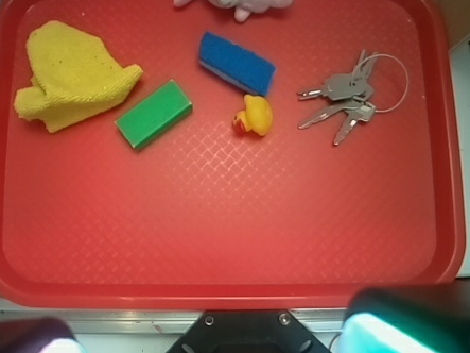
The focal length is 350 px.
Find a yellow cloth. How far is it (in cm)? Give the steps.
Pixel: (70, 74)
Edge pixels: (49, 131), (94, 36)
Size in pixels = √((94 − 49)² + (131 − 36)²) = 105 px
Actual size ≈ 8.8 cm
Distance = focal length × actual size ÷ size in pixels = 350 × 8.8 ÷ 105 = 29.3 cm
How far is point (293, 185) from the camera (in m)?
0.284
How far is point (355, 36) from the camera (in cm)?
29.6
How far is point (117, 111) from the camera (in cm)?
28.8
